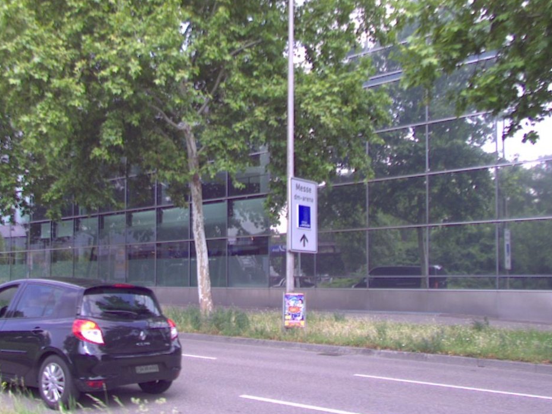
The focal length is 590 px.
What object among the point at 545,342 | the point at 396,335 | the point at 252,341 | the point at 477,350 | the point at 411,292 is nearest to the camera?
the point at 252,341

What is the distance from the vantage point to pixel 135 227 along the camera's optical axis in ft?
152

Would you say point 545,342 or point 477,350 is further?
point 545,342

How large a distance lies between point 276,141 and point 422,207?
1969 centimetres

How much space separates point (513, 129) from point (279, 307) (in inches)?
548

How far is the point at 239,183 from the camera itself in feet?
57.9

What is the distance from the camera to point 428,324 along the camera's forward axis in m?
20.4

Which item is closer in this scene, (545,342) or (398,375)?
(398,375)

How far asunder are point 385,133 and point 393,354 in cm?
856

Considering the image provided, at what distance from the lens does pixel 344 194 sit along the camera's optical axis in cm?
1727

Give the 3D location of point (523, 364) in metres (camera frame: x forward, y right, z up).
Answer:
(11.38, 4.55, -2.87)

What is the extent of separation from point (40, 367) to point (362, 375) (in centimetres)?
612

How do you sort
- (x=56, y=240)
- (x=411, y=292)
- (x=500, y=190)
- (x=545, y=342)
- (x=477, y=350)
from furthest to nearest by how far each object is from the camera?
(x=56, y=240) > (x=500, y=190) > (x=411, y=292) > (x=545, y=342) > (x=477, y=350)

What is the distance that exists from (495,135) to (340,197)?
1312 cm

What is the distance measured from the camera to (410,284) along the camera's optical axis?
24.1 metres

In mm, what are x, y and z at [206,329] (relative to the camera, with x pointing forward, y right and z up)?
(5006, -597, -1025)

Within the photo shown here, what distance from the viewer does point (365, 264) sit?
58838 mm

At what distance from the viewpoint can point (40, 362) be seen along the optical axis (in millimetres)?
6333

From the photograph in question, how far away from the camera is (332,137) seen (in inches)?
658

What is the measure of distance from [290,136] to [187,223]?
23.8m

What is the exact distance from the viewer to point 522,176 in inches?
1093

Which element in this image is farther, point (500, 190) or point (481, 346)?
point (500, 190)

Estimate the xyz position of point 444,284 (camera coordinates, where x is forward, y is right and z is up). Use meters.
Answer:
(23.38, 6.37, -2.94)
